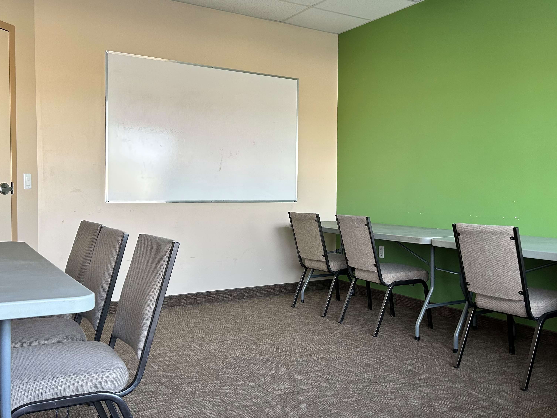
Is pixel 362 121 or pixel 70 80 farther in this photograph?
pixel 362 121

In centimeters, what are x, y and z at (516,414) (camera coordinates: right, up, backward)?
(107, -93, -231)

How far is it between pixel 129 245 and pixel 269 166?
1.47 meters

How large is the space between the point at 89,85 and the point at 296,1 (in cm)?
182

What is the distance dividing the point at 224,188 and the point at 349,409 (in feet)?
9.17

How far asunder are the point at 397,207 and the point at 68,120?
2.82 metres

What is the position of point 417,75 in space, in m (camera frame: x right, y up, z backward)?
(1.20, 1.15, -4.46)

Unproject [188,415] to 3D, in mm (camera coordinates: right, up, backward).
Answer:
(-398, -919, -2374)

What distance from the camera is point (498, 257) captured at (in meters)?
2.67

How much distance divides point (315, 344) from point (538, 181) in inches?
73.4

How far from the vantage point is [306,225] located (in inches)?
167

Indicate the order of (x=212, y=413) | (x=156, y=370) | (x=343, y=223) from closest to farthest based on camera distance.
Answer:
1. (x=212, y=413)
2. (x=156, y=370)
3. (x=343, y=223)

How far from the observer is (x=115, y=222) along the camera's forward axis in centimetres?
440

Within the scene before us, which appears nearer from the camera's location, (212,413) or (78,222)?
(212,413)

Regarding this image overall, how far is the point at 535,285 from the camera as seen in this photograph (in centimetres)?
348

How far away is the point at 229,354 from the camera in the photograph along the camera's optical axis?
3250 mm

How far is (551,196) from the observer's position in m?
3.37

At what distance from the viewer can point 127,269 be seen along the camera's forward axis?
459cm

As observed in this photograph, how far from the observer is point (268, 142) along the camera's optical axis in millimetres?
5021

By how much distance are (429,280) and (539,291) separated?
1.24m

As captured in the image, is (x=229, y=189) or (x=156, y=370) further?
(x=229, y=189)

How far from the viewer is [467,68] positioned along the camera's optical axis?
13.1 ft

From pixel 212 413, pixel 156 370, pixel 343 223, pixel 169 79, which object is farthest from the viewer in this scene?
pixel 169 79
